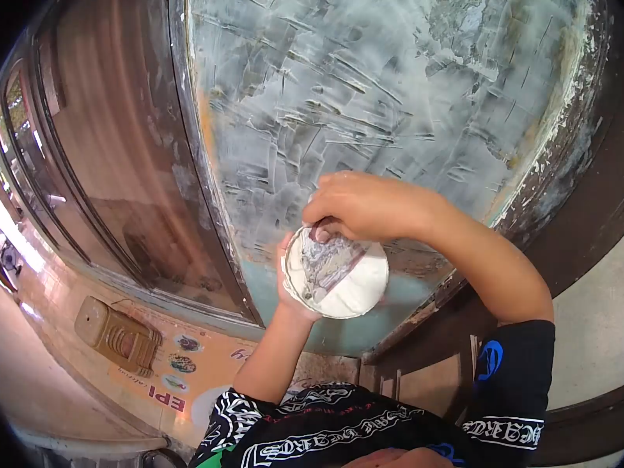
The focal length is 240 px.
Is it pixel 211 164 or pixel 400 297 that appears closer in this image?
pixel 211 164

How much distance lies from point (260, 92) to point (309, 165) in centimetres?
14.6

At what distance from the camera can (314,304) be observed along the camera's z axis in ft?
1.043

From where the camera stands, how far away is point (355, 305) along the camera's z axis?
12.65 inches

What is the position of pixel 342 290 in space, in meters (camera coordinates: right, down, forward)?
(0.043, 0.080, 0.332)

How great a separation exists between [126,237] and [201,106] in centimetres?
152.4

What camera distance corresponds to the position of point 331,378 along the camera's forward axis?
4.302ft

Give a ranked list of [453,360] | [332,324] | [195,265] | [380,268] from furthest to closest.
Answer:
[195,265]
[332,324]
[453,360]
[380,268]

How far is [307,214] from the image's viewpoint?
26.4cm

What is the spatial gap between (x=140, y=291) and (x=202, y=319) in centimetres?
47.5

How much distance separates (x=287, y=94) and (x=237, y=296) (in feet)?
2.632

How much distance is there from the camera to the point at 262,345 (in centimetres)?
34.3

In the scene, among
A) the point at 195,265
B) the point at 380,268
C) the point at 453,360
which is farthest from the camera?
the point at 195,265

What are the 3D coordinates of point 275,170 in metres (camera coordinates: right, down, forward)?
(-0.064, -0.111, 0.406)

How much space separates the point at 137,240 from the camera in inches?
51.97

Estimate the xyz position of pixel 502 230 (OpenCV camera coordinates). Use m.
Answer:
(0.368, -0.008, 0.355)

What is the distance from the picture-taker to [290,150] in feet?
1.211

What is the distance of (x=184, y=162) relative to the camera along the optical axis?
0.428 meters

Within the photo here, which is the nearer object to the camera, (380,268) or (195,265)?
(380,268)

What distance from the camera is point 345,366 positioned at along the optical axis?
54.24 inches

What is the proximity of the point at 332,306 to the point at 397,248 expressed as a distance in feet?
0.850

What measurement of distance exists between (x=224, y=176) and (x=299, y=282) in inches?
10.11

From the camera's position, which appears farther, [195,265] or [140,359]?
[195,265]
